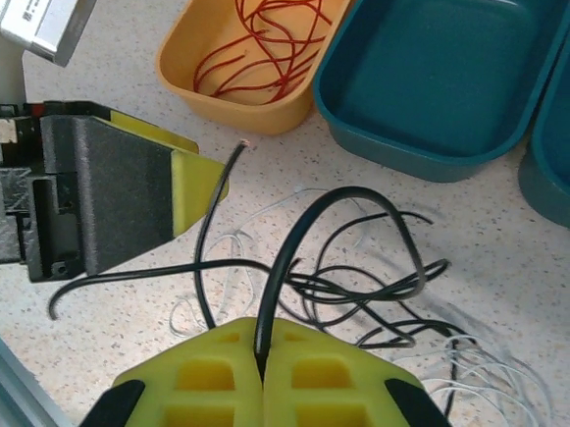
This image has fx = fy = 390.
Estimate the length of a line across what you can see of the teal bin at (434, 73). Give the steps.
True span ~ 16.6 cm
Opposite edges: (352, 10), (543, 88)
Apparent span = sqrt((543 - 352)**2 + (88 - 10)**2) = 206 px
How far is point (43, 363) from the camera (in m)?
0.35
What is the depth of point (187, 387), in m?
0.07
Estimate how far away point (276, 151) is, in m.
0.38
